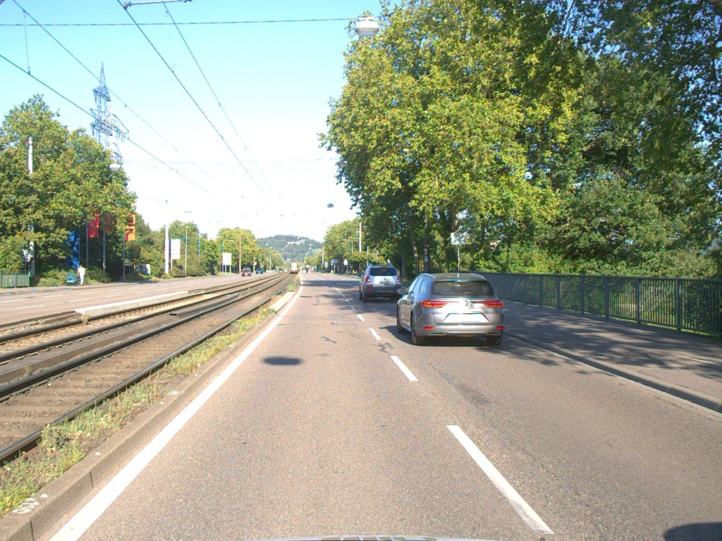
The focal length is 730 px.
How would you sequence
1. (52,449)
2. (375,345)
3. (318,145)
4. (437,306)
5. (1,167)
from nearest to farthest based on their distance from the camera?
1. (52,449)
2. (437,306)
3. (375,345)
4. (318,145)
5. (1,167)

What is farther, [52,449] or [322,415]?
[322,415]

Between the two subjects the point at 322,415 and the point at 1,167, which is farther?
the point at 1,167

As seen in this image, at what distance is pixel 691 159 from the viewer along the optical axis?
73.2 ft

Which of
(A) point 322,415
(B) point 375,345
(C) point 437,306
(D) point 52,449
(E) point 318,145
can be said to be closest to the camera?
(D) point 52,449

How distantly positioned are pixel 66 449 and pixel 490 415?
4.26m

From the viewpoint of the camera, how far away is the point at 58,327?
64.3 ft

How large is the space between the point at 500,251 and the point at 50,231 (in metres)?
36.5

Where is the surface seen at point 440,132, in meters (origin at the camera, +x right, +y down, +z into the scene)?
(5.57, -9.24, 51.43)

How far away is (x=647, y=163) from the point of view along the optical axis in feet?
72.3

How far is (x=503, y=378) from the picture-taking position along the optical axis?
414 inches

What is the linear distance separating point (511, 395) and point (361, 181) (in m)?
43.4

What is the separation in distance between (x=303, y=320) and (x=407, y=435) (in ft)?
49.1

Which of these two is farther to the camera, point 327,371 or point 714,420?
point 327,371

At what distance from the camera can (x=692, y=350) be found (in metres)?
13.2

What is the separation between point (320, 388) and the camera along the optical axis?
31.0 feet

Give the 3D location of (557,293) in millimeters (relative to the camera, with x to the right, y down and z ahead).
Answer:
(6747, 761, 25254)

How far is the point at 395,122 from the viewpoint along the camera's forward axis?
44.6 m

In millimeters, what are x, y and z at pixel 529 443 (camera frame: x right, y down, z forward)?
(1500, 1468, 6537)

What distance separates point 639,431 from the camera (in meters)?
7.15

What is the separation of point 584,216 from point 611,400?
51554 mm

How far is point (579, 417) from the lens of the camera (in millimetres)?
7733

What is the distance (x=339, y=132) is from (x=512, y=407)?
39.9m
